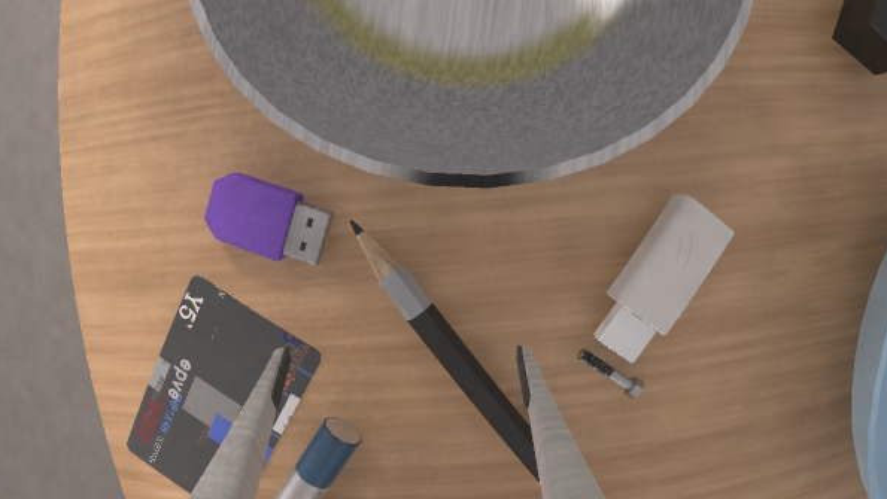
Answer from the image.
Prompt: Is the battery at pixel (312, 475) inside 10cm of the manipulator's finger tips? (yes/no)
Response: yes

Prompt: Is the cube at pixel (880, 26) positioned less than 8cm from the arm's fingertips? (yes/no)
Response: no

Prompt: If the end effector should aim straight at the plug at pixel (267, 219), what in-plane move is needed?
Response: left by 4.2cm / up by 2.2cm

